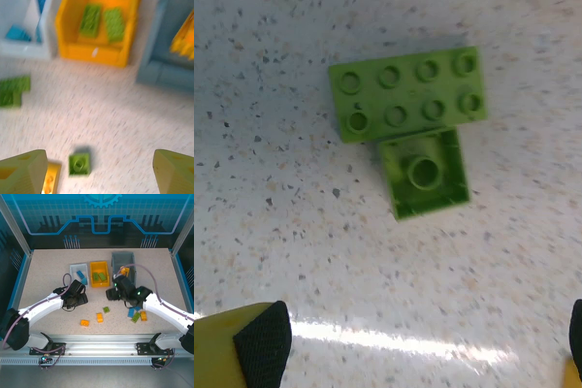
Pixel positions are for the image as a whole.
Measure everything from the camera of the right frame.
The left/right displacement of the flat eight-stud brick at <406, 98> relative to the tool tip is 11mm left.
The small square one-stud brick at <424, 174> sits 69mm from the gripper's fingertips.
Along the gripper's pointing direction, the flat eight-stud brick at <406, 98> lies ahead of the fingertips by 88mm.
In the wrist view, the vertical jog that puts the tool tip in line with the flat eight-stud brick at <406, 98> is 34mm up.
